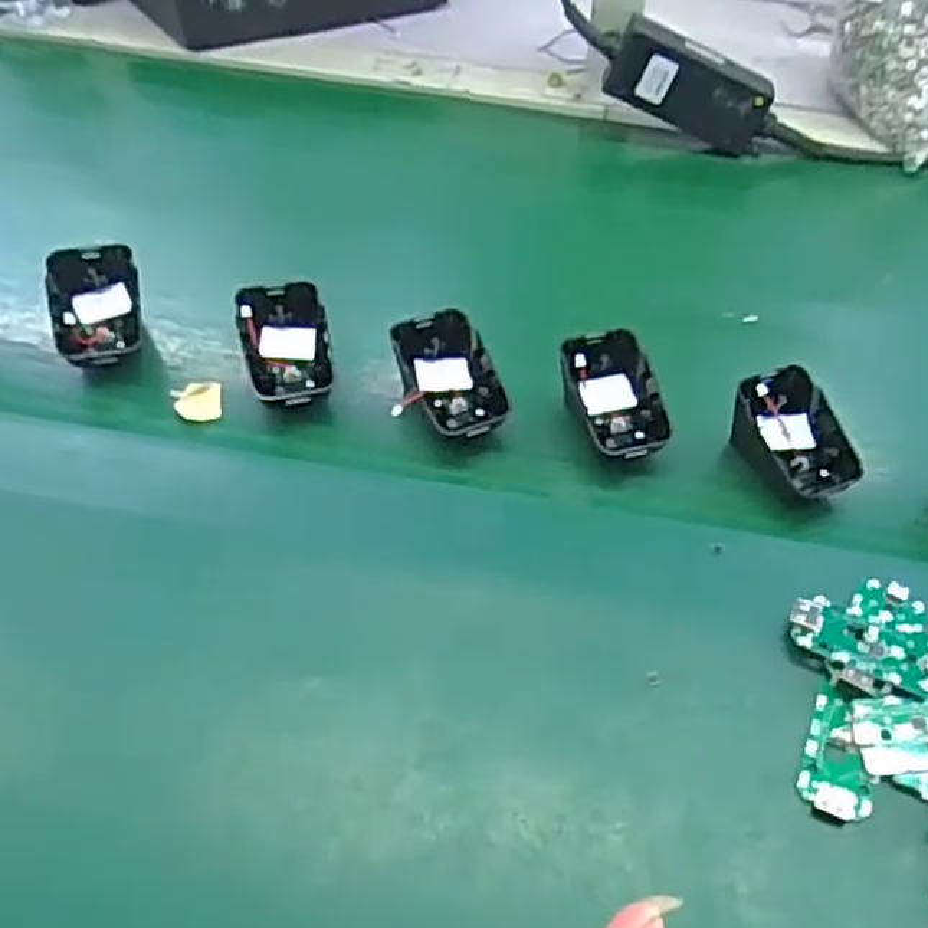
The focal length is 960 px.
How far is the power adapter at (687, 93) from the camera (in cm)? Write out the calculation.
Edges: (615, 51), (764, 126)
Real size ≈ 11.7 cm
Size in the image = √((764 − 615)² + (126 − 51)²) = 167 px
Depth = focal length × real size ÷ size in the image = 960 × 11.7 ÷ 167 = 67.3 cm
